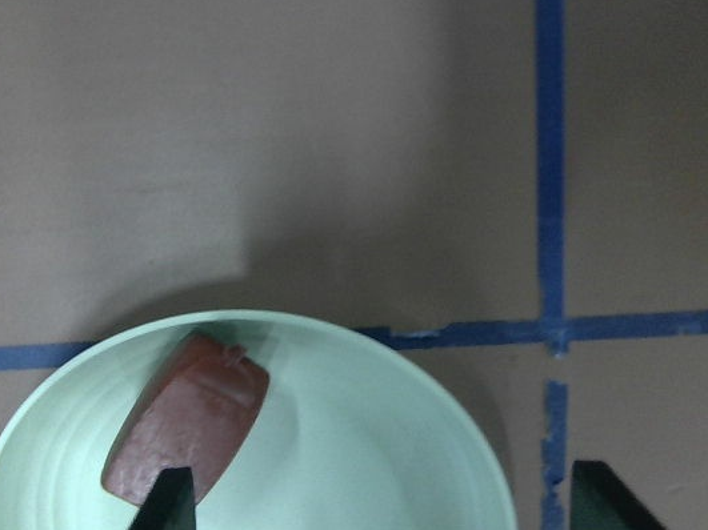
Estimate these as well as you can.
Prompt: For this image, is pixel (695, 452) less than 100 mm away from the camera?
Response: Nope

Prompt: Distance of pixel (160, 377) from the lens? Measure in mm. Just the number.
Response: 205

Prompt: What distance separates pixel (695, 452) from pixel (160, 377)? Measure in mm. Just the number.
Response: 212

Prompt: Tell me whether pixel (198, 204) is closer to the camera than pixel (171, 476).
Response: Nope

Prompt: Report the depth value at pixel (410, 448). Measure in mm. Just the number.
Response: 241

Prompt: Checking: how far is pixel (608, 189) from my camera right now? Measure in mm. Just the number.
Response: 230

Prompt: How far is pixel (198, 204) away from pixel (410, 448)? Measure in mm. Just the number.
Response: 123

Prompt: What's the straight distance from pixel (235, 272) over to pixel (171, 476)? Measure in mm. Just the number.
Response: 103

